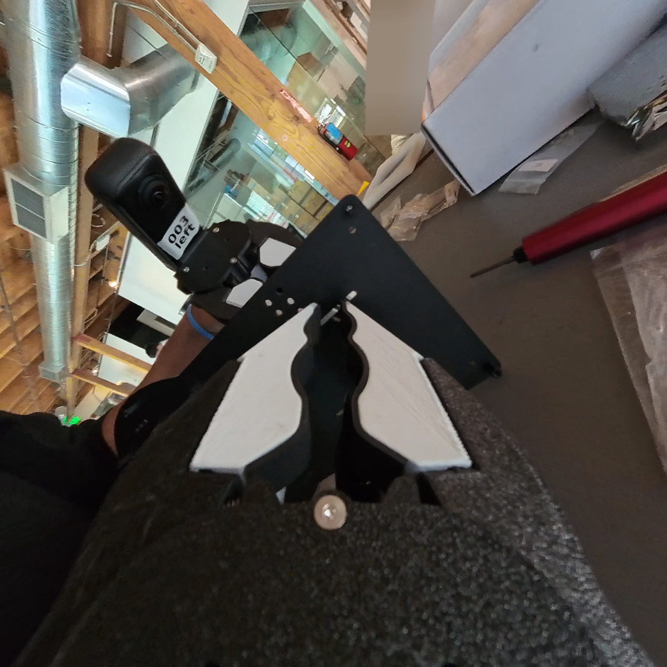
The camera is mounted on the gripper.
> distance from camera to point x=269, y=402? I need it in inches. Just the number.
3
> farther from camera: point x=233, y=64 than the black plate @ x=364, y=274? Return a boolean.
True
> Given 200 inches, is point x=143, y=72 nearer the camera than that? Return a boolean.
True
